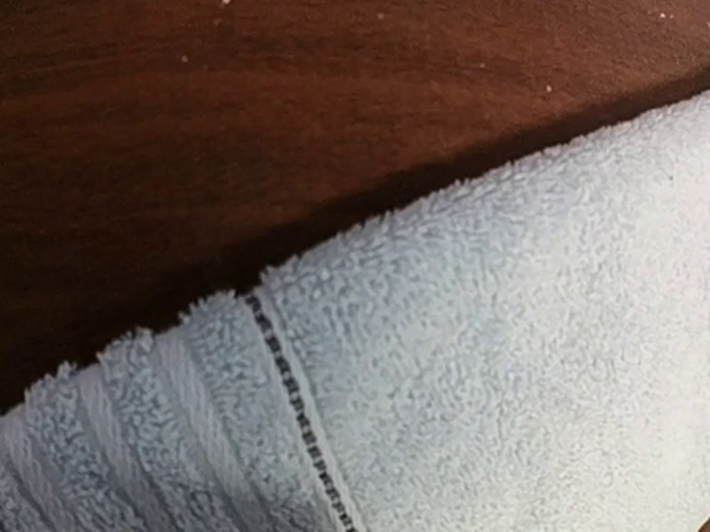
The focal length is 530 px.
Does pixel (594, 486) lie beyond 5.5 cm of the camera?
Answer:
yes
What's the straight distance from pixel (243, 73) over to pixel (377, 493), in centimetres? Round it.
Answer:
8 cm
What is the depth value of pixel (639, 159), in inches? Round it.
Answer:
5 in
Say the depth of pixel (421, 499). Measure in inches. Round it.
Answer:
4 in
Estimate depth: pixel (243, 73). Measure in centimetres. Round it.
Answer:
9 cm
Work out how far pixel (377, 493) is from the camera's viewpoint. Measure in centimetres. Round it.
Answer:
10 cm
